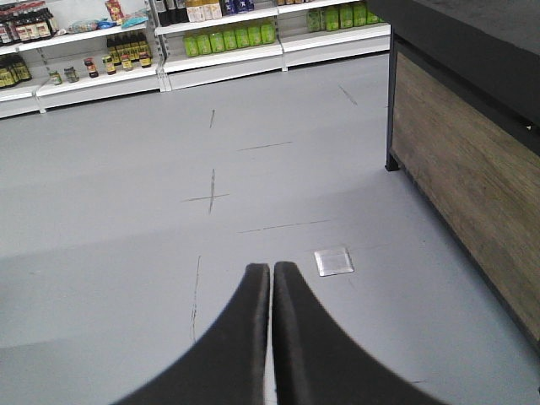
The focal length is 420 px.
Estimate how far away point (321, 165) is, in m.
1.965
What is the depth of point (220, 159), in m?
2.165
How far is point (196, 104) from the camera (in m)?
2.891
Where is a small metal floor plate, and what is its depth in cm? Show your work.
Location: (333, 260)
Endpoints: (316, 264), (350, 259)
Size in pixels = √((350 − 316)² + (264 − 259)²) = 34 px
Real size ≈ 11.8 cm
Distance = focal length × real size ÷ size in pixels = 420 × 11.8 ÷ 34 = 145.8 cm
